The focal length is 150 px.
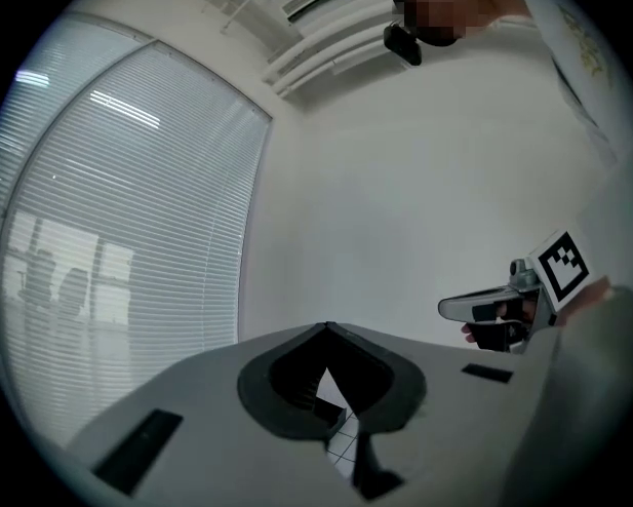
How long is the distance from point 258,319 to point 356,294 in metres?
0.491

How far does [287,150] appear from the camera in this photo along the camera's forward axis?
1010mm

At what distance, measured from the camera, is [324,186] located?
879 mm

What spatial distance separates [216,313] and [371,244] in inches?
29.18

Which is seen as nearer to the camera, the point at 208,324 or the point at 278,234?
the point at 208,324

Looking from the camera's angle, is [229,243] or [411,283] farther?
[229,243]

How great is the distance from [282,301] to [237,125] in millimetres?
1082

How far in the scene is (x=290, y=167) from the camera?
102.4 centimetres

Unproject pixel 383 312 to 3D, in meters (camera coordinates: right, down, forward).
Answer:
(0.266, 0.239, 0.570)

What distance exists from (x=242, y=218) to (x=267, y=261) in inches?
10.15

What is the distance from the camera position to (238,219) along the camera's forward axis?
28.43 inches

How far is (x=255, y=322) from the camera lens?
2.296 ft

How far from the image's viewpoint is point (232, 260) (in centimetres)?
68.2

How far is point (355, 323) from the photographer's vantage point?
0.626 m

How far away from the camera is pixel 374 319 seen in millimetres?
583

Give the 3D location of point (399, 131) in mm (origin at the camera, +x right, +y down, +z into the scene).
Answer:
(450, -665, 646)

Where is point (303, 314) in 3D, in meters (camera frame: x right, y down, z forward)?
(-0.072, 0.328, 0.798)

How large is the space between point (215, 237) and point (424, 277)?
0.880 meters

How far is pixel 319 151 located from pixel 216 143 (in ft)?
2.167

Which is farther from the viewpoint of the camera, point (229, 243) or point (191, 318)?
point (229, 243)

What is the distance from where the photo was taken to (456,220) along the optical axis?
1.516ft
